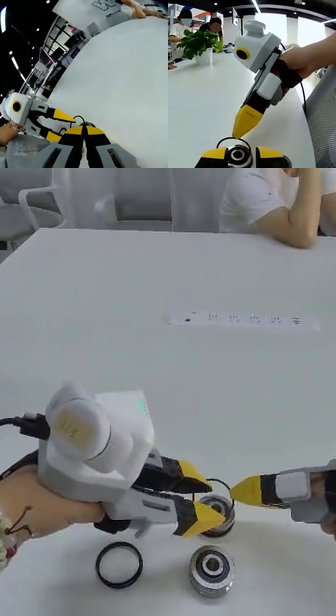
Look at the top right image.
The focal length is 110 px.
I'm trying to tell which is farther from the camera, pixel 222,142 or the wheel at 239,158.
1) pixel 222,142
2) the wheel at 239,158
1

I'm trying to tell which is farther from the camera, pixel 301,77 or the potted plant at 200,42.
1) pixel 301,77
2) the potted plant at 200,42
2

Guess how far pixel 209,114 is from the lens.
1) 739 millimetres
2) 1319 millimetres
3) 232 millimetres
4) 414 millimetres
3

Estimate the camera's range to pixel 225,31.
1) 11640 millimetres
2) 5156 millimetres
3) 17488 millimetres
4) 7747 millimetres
2

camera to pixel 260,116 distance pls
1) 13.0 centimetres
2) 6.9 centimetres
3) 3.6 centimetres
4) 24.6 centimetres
1

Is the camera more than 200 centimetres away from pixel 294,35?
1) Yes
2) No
1

